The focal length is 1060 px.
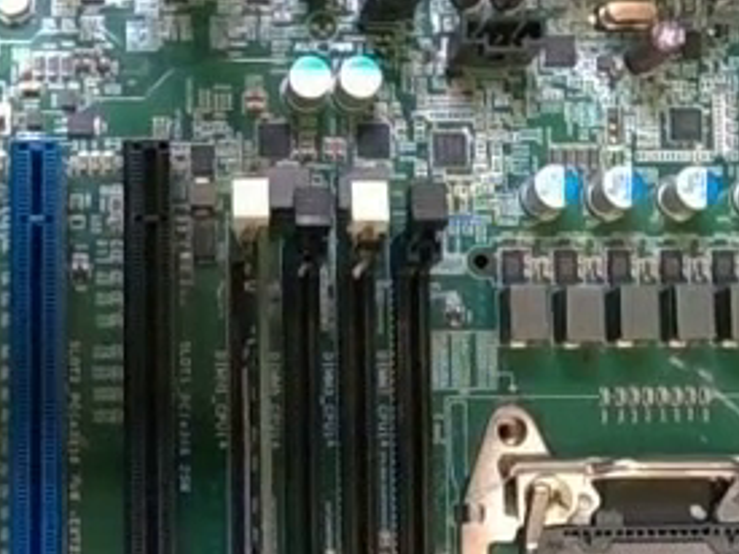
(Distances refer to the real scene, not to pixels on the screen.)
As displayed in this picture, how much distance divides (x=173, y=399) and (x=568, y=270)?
79mm

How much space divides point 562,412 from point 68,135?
107 mm

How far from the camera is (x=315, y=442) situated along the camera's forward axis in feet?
0.638

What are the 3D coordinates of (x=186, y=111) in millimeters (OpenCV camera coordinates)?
(-35, -31, 204)

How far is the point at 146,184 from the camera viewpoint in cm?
19.0

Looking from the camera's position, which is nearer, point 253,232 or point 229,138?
point 253,232

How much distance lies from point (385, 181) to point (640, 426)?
6.9 centimetres

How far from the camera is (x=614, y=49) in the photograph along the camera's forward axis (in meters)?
0.222

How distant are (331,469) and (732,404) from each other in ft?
0.256

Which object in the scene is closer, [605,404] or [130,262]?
[130,262]

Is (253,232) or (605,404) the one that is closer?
(253,232)

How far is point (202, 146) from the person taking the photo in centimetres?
20.3

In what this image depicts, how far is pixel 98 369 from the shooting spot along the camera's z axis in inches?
7.55

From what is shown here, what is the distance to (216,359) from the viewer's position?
0.196 m

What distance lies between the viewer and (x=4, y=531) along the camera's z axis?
18.4 cm

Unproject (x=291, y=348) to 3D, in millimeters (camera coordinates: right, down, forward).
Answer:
(-15, 13, 196)

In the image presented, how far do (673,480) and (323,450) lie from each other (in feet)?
0.218

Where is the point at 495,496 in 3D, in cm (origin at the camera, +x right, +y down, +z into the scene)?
(2.3, 4.1, 20.1)

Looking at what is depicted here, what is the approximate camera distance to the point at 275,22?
0.689ft

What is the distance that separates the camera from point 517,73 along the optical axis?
21.7cm
